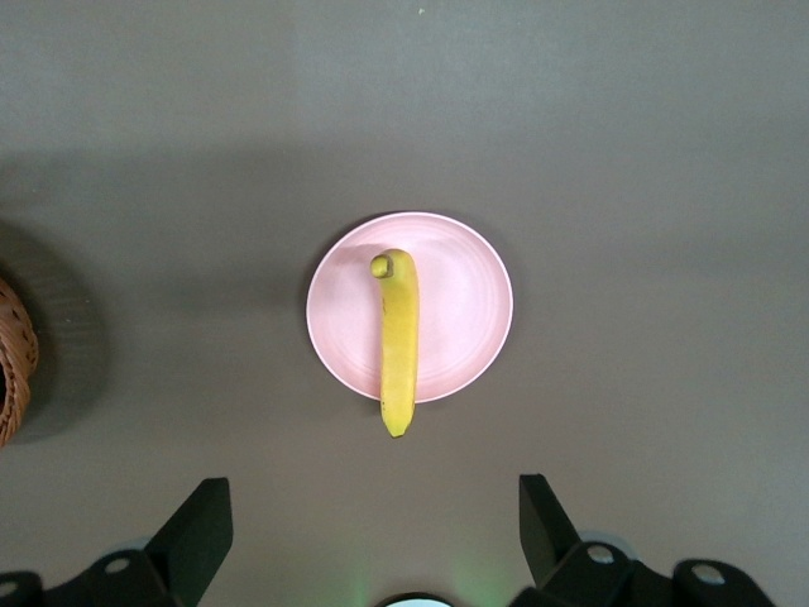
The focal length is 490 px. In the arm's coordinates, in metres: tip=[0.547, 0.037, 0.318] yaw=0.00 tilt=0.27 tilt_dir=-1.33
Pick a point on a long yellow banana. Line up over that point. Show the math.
Long yellow banana: at (392, 266)
Where the gripper would land: (370, 247)
Gap right in the picture ≈ 0.018 m
Gap up in the picture ≈ 0.002 m
Picture right, in the arm's axes = (cos(yaw), sin(yaw)) = (cos(0.00), sin(0.00)) = (1.000, 0.000)
Picture up, in the arm's axes = (-sin(yaw), cos(yaw)) = (0.000, 1.000)
Move = gap right × picture right + gap up × picture up = 0.018 × (1.000, 0.000) + 0.002 × (0.000, 1.000) = (0.018, 0.002) m
New position = tip + move = (0.547, 0.037) + (0.018, 0.002) = (0.565, 0.039) m
Distance to move = √(0.018² + 0.002²) = 0.018 m
Lined up before the move (within 0.02 m)? 0.018 < 0.02, so yes
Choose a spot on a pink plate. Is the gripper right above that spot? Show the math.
Pink plate: at (464, 287)
Where the gripper would land: (370, 247)
Gap right in the picture ≈ 0.091 m
Gap up in the picture ≈ -0.044 m
Picture right, in the arm's axes = (cos(yaw), sin(yaw)) = (cos(0.00), sin(0.00)) = (1.000, 0.000)
Picture up, in the arm's axes = (-sin(yaw), cos(yaw)) = (0.000, 1.000)
Move = gap right × picture right + gap up × picture up = 0.091 × (1.000, 0.000) + (-0.044) × (0.000, 1.000) = (0.091, -0.044) m
New position = tip + move = (0.547, 0.037) + (0.091, -0.044) = (0.638, -0.007) m
Distance to move = √(0.091² + (-0.044)²) = 0.101 m
Lined up (within 0.02 m)? 0.101 ≥ 0.02, so no
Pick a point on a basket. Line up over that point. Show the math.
Basket: at (18, 340)
Where the gripper would land: (370, 247)
Gap right in the picture ≈ -0.295 m
Gap up in the picture ≈ -0.057 m
Picture right, in the arm's axes = (cos(yaw), sin(yaw)) = (cos(0.00), sin(0.00)) = (1.000, 0.000)
Picture up, in the arm's axes = (-sin(yaw), cos(yaw)) = (0.000, 1.000)
Move = gap right × picture right + gap up × picture up = -0.295 × (1.000, 0.000) + (-0.057) × (0.000, 1.000) = (-0.295, -0.057) m
New position = tip + move = (0.547, 0.037) + (-0.295, -0.057) = (0.252, -0.020) m
Distance to move = √((-0.295)² + (-0.057)²) = 0.300 m
Lined up before the move (within 0.02 m)? 0.300 ≥ 0.02, so no
